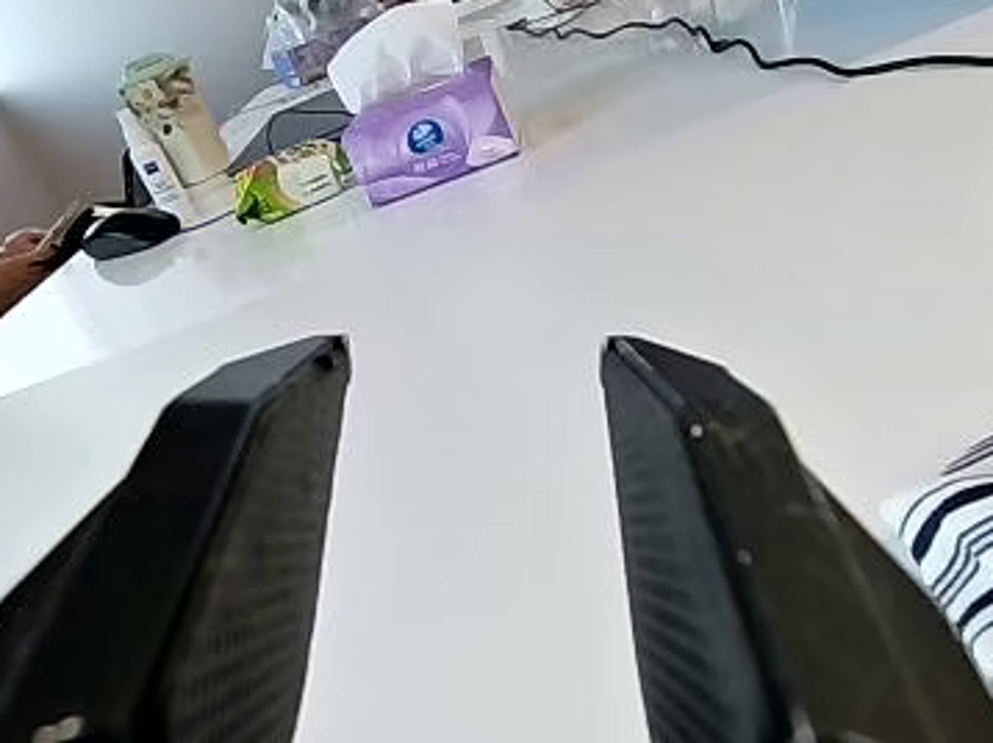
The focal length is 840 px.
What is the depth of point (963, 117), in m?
0.38
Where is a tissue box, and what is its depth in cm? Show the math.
Pixel: (417, 140)
Opposite edges: (354, 165), (501, 107)
Size in pixels = sqrt((501 - 354)^2 + (165 - 107)^2) = 158 px
Real size: about 11.5 cm
Distance from the camera = focal length * real size / size in pixels = 840 * 11.5 / 158 = 61.1 cm
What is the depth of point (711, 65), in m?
0.64
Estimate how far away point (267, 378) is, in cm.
8.1
